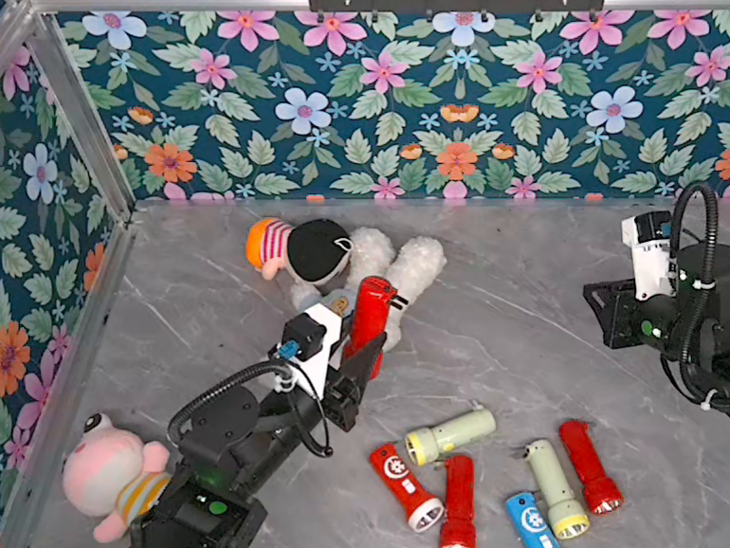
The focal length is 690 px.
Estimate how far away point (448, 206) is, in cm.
123.8
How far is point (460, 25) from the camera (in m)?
1.001
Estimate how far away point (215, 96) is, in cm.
109.0
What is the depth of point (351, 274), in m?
1.075
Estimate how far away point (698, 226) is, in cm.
120.0
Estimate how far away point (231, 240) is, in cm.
118.3
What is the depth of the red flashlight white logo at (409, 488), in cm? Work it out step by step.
Endpoints: (383, 447), (435, 530)
True size ≈ 12.1 cm
Size in pixels = √((435 - 383)² + (530 - 447)²) = 98 px
Depth = focal length × true size / size in pixels = 690 × 12.1 / 98 = 85.2 cm
